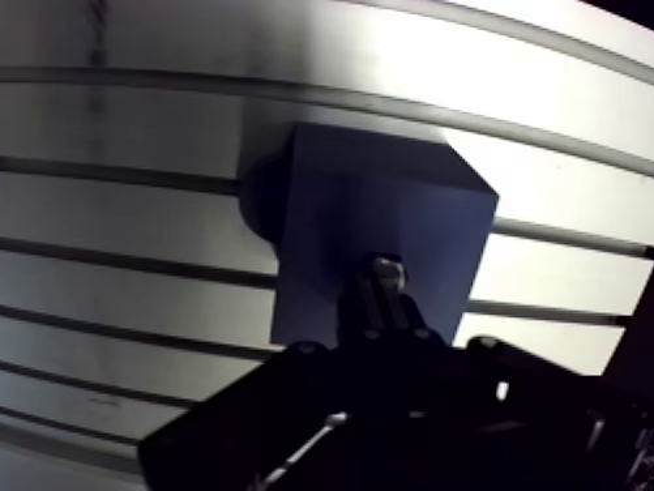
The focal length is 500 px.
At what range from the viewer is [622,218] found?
0.253 metres

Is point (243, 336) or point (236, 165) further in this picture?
point (243, 336)

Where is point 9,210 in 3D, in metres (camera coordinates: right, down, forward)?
(-0.176, -0.020, 0.239)

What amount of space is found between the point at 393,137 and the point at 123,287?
0.545ft

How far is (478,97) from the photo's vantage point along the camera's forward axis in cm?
22.2

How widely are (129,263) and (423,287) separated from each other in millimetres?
163

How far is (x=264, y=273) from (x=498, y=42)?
0.168m

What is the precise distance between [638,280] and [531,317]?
7.7cm

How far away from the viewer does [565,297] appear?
10.79 inches

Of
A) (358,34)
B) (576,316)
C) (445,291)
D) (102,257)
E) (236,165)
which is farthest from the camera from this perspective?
(576,316)

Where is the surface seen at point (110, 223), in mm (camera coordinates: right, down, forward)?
(-113, -12, 245)

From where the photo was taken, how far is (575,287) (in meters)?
0.271

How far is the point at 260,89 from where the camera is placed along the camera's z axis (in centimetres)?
22.4

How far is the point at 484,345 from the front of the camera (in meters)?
0.134

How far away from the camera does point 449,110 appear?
0.232 m

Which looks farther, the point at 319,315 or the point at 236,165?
the point at 236,165

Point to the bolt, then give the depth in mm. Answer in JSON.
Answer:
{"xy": [387, 274], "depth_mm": 176}

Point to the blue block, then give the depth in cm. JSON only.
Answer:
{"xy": [321, 222], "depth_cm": 17.2}

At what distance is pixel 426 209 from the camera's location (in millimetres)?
172
